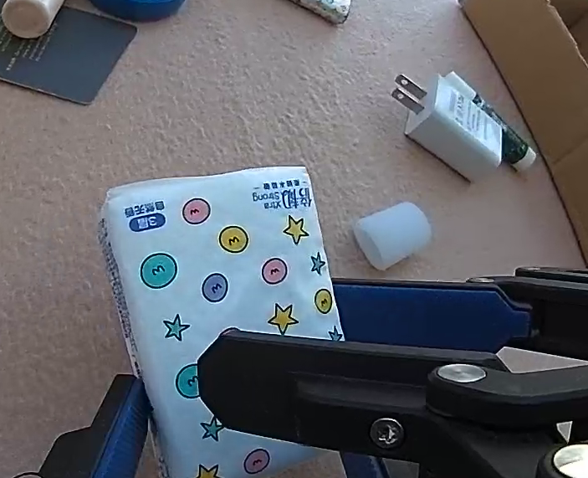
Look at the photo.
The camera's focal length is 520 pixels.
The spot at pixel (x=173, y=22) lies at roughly 0.210 m from the camera.
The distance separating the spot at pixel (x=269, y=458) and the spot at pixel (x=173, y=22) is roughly 0.184 m.
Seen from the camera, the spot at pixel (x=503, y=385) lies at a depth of 0.062 m.
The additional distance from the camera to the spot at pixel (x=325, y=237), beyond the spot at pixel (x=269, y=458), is 0.087 m.
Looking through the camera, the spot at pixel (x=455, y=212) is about 0.243 m away.
